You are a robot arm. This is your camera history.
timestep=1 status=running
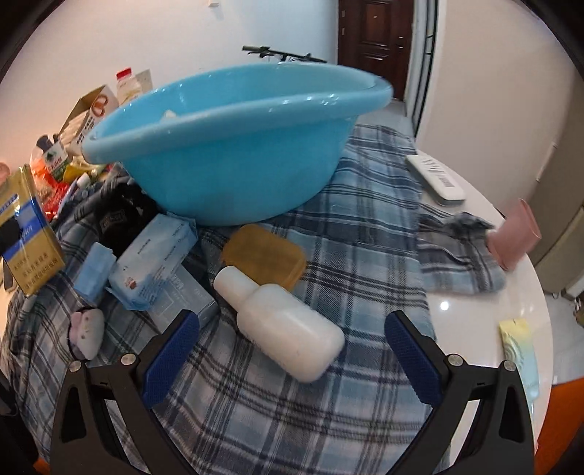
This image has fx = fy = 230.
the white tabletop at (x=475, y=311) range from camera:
14 cm
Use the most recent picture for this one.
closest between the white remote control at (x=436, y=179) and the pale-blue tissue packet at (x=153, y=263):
the pale-blue tissue packet
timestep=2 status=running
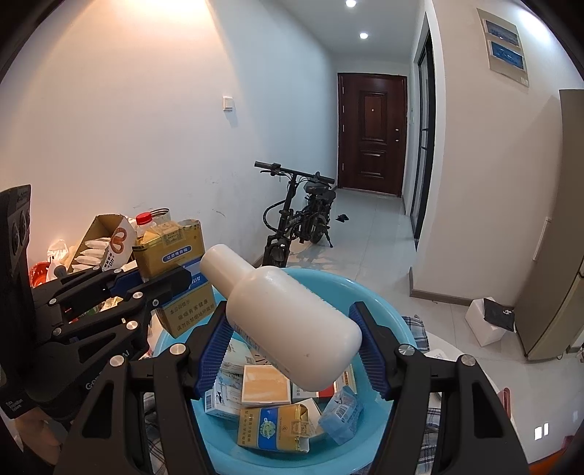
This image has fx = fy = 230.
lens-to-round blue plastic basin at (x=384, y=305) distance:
27 cm
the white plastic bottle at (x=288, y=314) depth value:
8 cm
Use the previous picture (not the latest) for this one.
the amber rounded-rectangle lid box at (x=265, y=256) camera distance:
16 cm
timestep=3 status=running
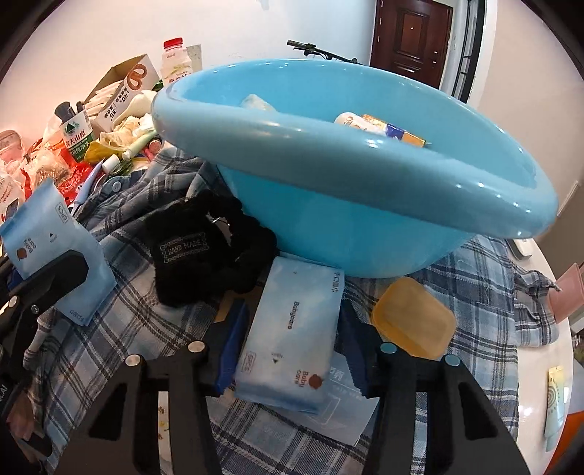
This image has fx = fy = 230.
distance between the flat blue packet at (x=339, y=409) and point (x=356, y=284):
9 cm
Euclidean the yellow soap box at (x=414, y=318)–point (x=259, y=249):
11 cm
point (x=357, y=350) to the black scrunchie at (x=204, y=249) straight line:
10 cm
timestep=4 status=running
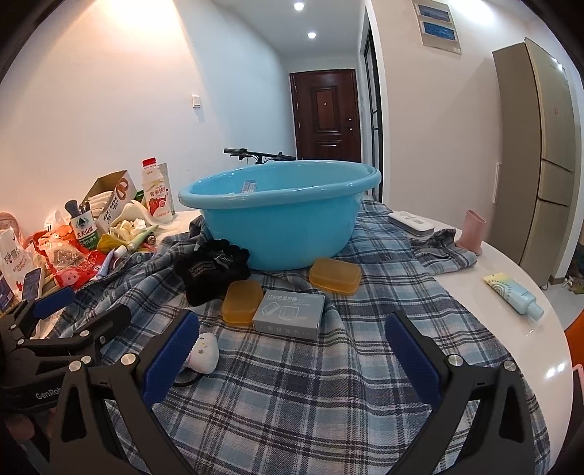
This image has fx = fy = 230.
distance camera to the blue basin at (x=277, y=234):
25 cm
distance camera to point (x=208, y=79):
125 cm
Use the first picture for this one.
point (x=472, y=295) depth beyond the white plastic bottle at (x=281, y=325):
4 cm
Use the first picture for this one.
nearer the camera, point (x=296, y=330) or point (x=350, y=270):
point (x=296, y=330)
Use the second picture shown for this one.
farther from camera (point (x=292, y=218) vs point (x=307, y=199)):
point (x=307, y=199)
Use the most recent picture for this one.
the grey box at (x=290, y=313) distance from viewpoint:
20 cm
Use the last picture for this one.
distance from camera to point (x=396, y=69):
100 cm
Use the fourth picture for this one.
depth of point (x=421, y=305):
22 cm
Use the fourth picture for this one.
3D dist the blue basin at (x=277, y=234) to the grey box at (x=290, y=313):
9 cm
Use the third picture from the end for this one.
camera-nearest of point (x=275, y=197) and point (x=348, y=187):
point (x=275, y=197)
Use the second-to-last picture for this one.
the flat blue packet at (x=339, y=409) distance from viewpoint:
9 cm
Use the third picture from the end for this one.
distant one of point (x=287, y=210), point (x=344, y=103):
point (x=344, y=103)
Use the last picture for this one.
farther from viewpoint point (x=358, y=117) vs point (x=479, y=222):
point (x=358, y=117)
